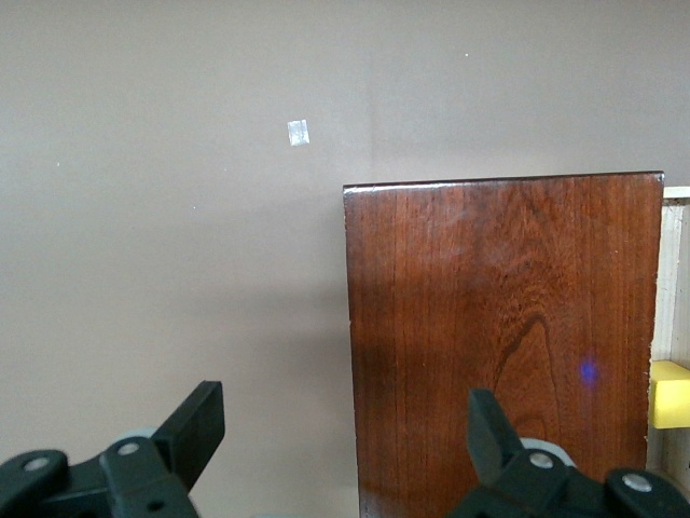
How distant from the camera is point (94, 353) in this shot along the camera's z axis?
0.570 metres

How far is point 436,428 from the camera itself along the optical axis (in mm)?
362

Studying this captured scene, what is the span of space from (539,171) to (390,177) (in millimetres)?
189

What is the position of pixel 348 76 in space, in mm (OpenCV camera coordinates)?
(1, -230, 512)

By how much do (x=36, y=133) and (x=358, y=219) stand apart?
465 mm

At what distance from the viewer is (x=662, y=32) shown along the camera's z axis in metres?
0.501

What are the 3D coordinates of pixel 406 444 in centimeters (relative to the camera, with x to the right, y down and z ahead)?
(5.1, 15.8, 36.4)

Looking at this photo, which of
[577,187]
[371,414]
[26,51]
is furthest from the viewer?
[26,51]

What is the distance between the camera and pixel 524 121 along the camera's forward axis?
1.703ft

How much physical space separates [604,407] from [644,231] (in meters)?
0.153

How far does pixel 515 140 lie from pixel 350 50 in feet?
0.766

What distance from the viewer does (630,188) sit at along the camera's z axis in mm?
329

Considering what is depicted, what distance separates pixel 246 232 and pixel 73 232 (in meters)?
0.228

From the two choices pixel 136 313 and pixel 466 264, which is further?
pixel 136 313

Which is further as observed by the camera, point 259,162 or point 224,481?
point 224,481

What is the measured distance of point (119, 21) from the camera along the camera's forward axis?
1.650ft

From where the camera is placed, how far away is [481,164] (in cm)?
52.8

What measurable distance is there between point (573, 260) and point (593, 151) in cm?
26.4

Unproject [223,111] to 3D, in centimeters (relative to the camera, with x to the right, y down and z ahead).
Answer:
(-15.5, -18.9, 51.9)

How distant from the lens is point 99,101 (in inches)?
20.38

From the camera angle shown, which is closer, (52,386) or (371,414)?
(371,414)

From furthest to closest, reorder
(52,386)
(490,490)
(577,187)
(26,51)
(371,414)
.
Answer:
1. (52,386)
2. (26,51)
3. (371,414)
4. (577,187)
5. (490,490)

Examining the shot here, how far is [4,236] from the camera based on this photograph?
0.546m
